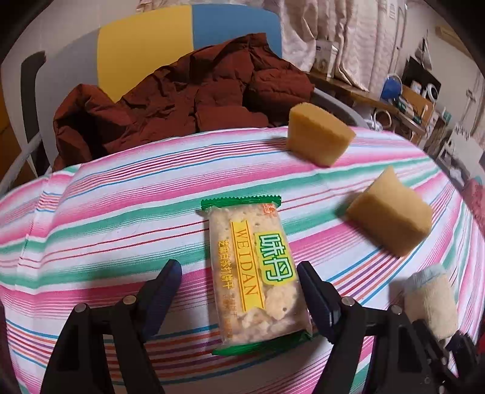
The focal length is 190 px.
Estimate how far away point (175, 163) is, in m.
0.184
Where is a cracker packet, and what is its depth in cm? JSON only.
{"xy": [260, 300], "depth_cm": 8.9}
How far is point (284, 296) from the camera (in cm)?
9.0
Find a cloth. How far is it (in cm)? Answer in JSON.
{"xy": [202, 92], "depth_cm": 53.5}
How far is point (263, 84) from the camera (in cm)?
48.6
